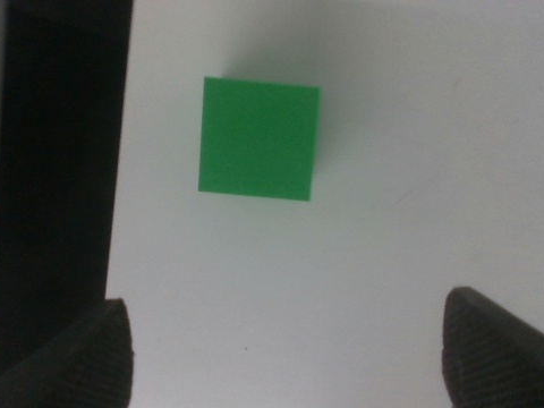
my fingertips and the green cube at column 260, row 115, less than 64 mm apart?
No.
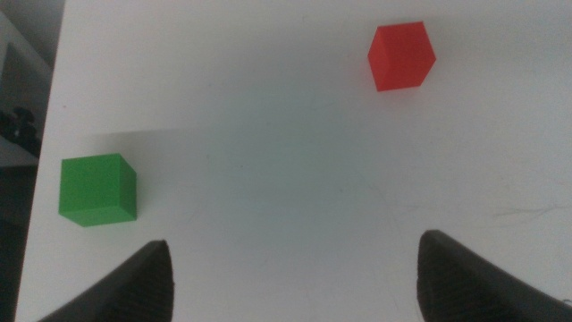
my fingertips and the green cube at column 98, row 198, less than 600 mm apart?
Yes.
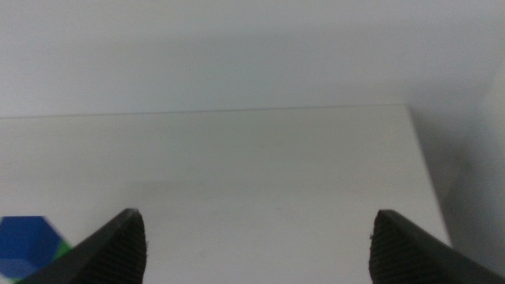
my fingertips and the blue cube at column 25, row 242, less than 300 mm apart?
No.
